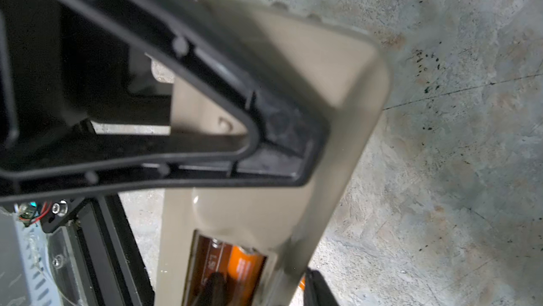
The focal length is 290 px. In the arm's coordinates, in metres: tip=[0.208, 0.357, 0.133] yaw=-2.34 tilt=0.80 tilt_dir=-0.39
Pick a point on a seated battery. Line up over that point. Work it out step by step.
Seated battery: at (244, 269)
Where the gripper would land: (260, 286)
Gap right in the image ≈ 0.000 m
Gap up in the image ≈ 0.007 m
Image right, in the arm's axes = (cos(yaw), sin(yaw)) = (cos(-2.34), sin(-2.34)) = (-0.696, -0.718)
Image up, in the arm's axes = (-sin(yaw), cos(yaw)) = (0.718, -0.696)
Move = gap right * image right + gap up * image up = 0.000 * (-0.696, -0.718) + 0.007 * (0.718, -0.696) = (0.005, -0.005) m
Goal = tip + move = (0.208, 0.357) + (0.005, -0.005) = (0.213, 0.352) m
Length of the move = sqrt(0.005^2 + (-0.005)^2) = 0.007 m
Already lined up (within 0.02 m)? 0.007 < 0.02, so yes
